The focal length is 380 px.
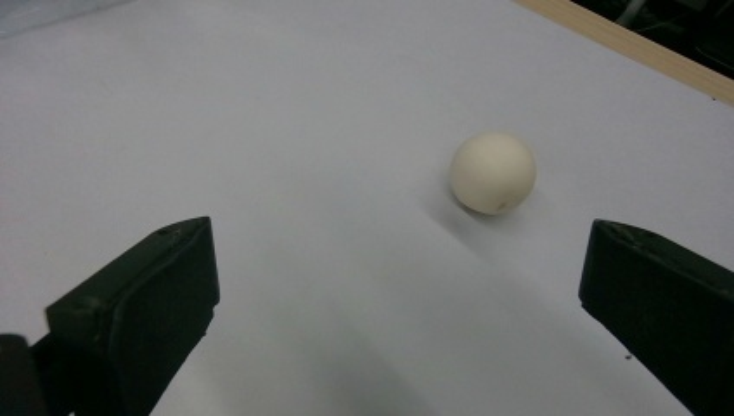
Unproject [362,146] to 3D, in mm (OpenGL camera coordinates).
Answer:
(-2, 34, -210)

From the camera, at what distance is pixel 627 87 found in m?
0.26

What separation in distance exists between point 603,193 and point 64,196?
27.4cm

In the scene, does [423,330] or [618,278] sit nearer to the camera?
[618,278]

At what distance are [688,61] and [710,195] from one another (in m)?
0.19

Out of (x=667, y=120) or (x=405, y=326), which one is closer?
(x=405, y=326)

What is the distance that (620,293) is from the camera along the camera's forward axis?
80mm

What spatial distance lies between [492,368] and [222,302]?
112mm

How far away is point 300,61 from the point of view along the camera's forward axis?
247 millimetres

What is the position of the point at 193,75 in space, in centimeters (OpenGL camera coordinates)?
(-10.7, 8.2, -23.1)

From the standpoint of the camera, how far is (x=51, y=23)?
0.25 m

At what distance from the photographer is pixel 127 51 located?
23.9 centimetres

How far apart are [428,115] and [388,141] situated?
0.112 feet

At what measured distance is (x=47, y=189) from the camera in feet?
0.58

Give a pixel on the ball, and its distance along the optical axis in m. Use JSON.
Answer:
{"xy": [492, 172], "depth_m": 0.168}

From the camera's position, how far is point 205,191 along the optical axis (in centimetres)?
18.5

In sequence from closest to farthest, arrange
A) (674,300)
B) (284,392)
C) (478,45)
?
(674,300)
(284,392)
(478,45)

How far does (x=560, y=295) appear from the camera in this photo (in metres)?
0.17
